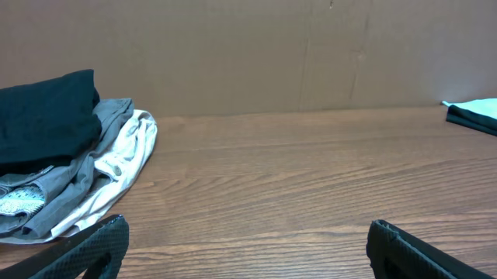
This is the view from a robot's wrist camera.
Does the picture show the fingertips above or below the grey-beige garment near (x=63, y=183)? below
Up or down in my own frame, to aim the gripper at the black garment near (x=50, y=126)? down
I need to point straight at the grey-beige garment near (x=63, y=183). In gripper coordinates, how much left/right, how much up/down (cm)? left: 22.3, down: 10.6
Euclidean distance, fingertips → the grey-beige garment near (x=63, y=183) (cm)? 30.2
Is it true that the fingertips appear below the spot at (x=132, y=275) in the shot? no
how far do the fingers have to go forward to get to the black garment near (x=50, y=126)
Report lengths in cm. 22.6
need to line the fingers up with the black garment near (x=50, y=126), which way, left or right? left
